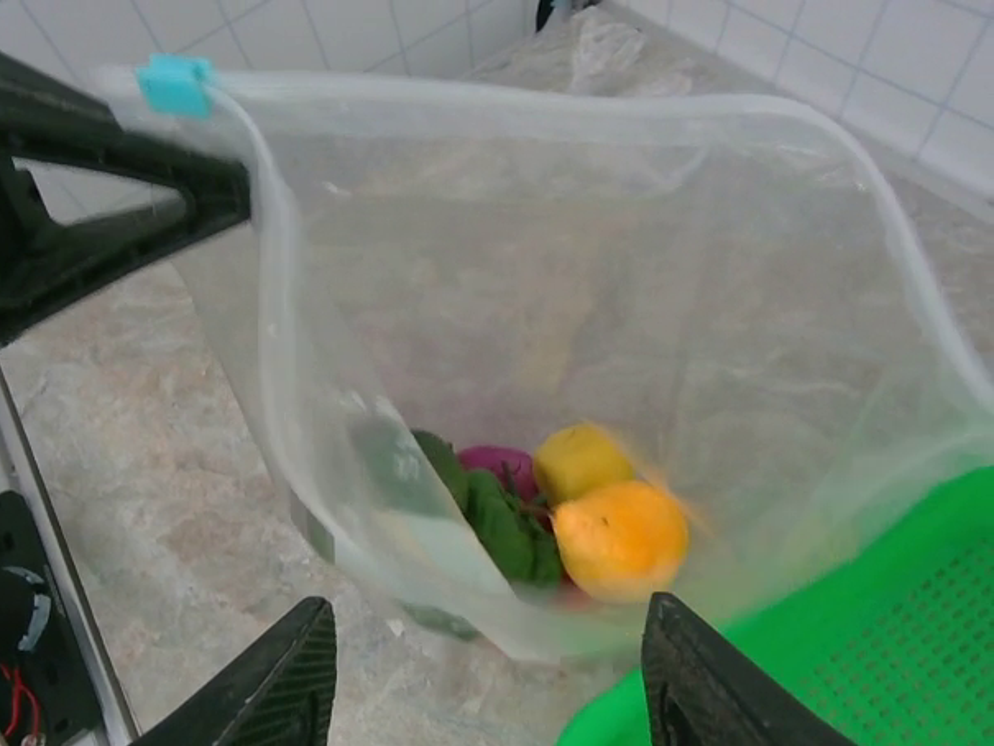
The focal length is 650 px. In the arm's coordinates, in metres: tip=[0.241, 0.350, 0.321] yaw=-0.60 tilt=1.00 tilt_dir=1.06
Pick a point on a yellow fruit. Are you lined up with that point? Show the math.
Yellow fruit: at (635, 554)
Going straight down, the gripper lands at: (559, 742)
Offset right in the picture ≈ 0.043 m
Offset up in the picture ≈ 0.073 m
Picture right, in the arm's axes = (cos(yaw), sin(yaw)) = (cos(-0.60), sin(-0.60)) = (0.825, -0.565)
Picture up, in the arm's axes = (-sin(yaw), cos(yaw)) = (0.565, 0.825)
Move = offset right * picture right + offset up * picture up = 0.043 * (0.825, -0.565) + 0.073 * (0.565, 0.825) = (0.077, 0.036) m
Goal = tip + move = (0.241, 0.350) + (0.077, 0.036) = (0.318, 0.386) m
Length of the move = sqrt(0.077^2 + 0.036^2) = 0.085 m
Lined up (within 0.02 m)? 0.085 >= 0.02, so no
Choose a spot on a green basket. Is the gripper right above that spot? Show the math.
Green basket: at (883, 644)
Going straight down, the gripper lands at: (559, 742)
Offset right in the picture ≈ 0.184 m
Offset up in the picture ≈ 0.047 m
Picture right, in the arm's axes = (cos(yaw), sin(yaw)) = (cos(-0.60), sin(-0.60)) = (0.825, -0.565)
Picture up, in the arm's axes = (-sin(yaw), cos(yaw)) = (0.565, 0.825)
Move = offset right * picture right + offset up * picture up = 0.184 * (0.825, -0.565) + 0.047 * (0.565, 0.825) = (0.178, -0.065) m
Goal = tip + move = (0.241, 0.350) + (0.178, -0.065) = (0.419, 0.285) m
Length of the move = sqrt(0.178^2 + (-0.065)^2) = 0.189 m
Lined up (within 0.02 m)? 0.189 >= 0.02, so no
